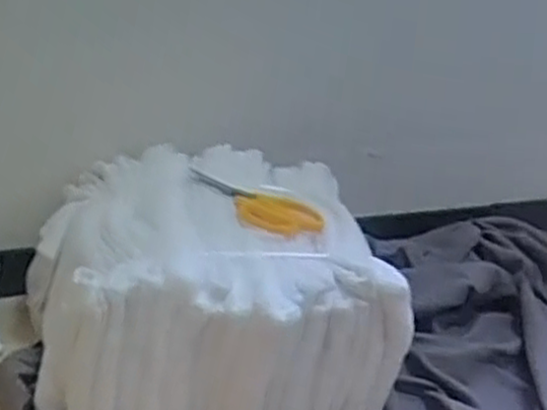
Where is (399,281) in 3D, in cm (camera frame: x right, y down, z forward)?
(10.8, 6.5, 66.7)

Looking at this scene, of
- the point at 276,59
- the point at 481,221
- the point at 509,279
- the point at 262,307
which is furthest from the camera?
the point at 481,221

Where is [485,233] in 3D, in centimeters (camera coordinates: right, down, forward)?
(30.7, 4.1, 113.5)

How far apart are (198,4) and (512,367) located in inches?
21.63

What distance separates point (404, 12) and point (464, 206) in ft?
2.640

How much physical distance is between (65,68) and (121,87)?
11.9 cm

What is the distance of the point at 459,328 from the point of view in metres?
1.011

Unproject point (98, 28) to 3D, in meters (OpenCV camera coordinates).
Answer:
(-0.246, -0.248, 1.088)

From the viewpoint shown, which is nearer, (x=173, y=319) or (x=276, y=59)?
(x=173, y=319)

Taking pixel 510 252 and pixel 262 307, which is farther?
pixel 510 252

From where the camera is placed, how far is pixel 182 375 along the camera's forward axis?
2.231 ft

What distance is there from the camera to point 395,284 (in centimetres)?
66.6

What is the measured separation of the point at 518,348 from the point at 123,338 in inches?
19.65

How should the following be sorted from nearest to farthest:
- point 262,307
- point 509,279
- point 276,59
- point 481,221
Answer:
point 262,307, point 276,59, point 509,279, point 481,221

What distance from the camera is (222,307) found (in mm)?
654

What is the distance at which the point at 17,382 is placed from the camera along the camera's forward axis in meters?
0.737

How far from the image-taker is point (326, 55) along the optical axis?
783mm

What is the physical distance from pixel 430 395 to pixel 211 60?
1.549 ft

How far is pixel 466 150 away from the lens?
1121 mm

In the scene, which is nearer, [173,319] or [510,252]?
[173,319]

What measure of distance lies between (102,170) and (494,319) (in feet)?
1.764

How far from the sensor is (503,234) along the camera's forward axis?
1.136 m

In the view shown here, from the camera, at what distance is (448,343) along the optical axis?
3.024 ft
